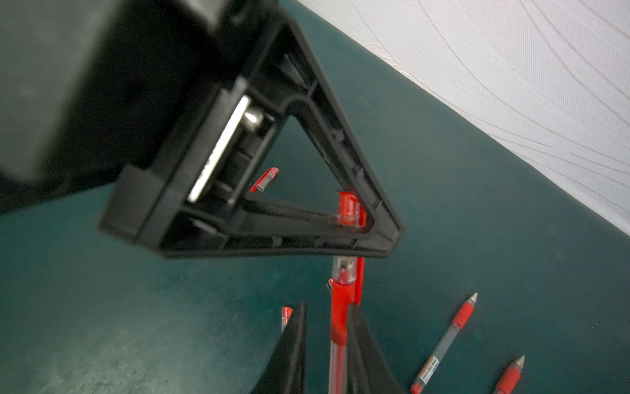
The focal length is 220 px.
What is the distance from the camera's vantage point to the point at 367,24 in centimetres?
50.4

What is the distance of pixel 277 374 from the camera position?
61mm

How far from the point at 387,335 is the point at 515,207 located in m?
0.335

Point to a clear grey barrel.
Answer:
[337,355]

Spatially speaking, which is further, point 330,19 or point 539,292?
point 330,19

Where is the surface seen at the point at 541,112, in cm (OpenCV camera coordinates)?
(41.3, -14.0, 41.4)

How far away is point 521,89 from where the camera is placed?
16.28 inches

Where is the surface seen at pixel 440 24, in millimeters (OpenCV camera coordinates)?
(229, -304, 428)

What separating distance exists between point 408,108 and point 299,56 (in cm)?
45.9

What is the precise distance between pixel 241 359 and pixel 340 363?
0.563ft

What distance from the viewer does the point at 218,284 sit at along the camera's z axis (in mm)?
217

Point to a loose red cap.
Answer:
(265, 179)

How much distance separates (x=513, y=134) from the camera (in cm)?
45.8

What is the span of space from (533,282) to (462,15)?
0.431 meters

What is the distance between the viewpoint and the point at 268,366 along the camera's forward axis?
64 millimetres

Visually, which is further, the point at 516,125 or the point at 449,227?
the point at 516,125

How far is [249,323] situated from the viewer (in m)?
0.206

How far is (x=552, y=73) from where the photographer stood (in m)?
0.379
